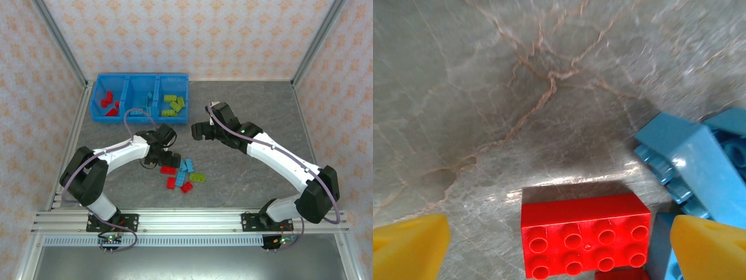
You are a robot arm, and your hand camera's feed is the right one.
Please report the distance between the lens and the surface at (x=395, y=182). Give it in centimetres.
11.2 cm
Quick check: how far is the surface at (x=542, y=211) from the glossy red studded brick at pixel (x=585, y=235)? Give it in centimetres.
2.4 cm
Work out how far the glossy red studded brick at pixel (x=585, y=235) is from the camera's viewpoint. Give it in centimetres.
11.1 cm
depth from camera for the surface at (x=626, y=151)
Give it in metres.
0.121 m
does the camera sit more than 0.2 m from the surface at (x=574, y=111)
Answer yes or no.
No
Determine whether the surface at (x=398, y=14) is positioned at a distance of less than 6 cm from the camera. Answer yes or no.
No
